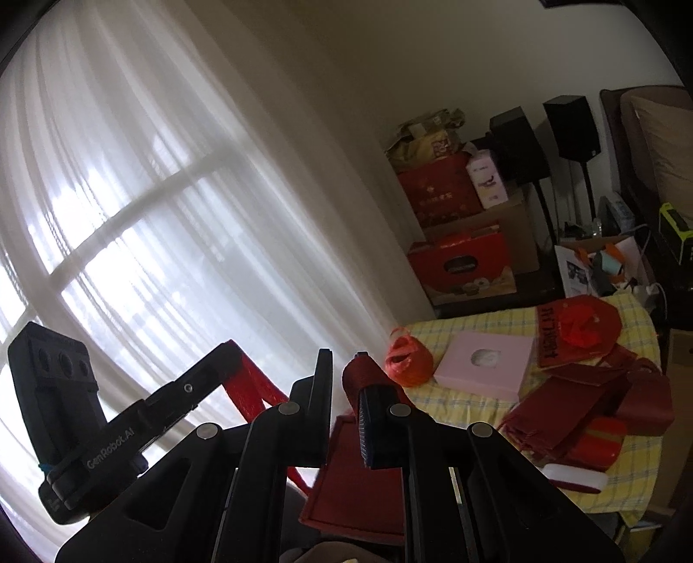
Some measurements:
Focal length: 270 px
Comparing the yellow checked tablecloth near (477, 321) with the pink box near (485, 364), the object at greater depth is the yellow checked tablecloth.
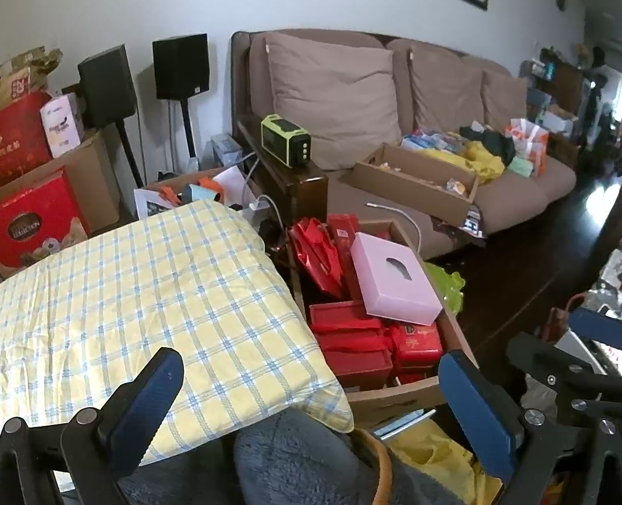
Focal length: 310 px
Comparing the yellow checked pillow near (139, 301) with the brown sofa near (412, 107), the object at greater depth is the brown sofa.
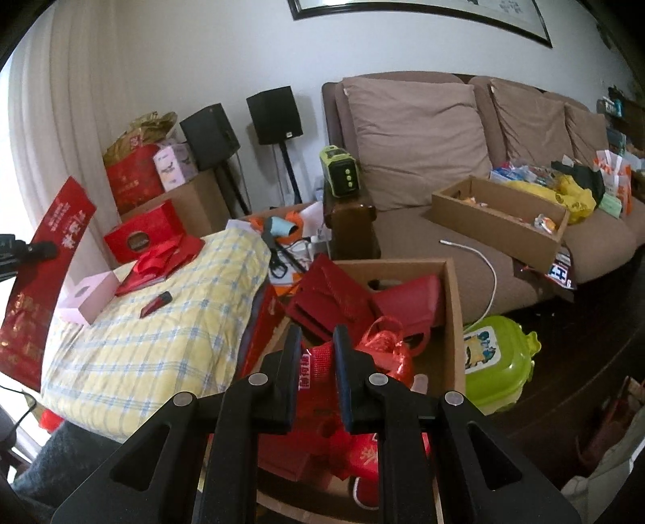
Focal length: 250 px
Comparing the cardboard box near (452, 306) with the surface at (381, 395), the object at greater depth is the cardboard box near (452, 306).
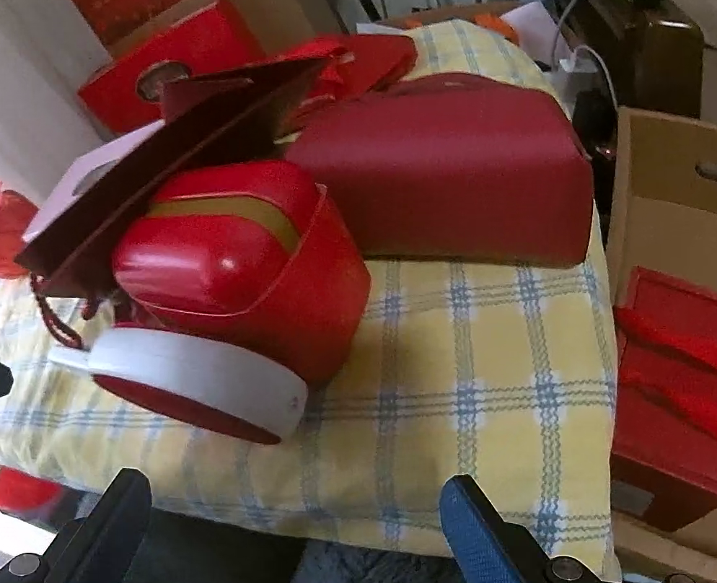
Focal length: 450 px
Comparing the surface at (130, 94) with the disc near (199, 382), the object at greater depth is the surface at (130, 94).
